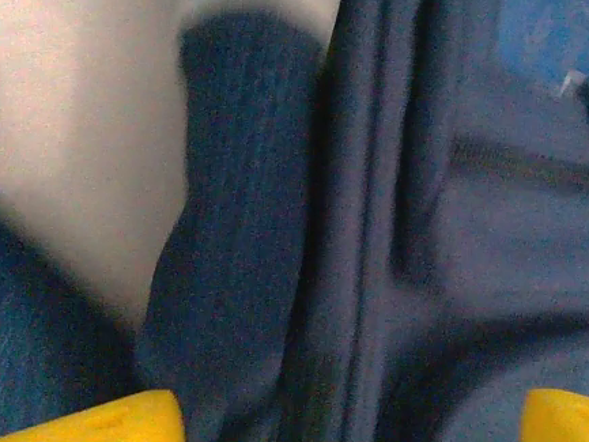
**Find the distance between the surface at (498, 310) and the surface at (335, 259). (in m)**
Approximately 0.057 m.

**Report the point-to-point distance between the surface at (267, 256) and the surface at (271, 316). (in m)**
The distance is about 0.012 m.

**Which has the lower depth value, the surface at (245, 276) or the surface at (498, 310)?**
The surface at (245, 276) is closest.

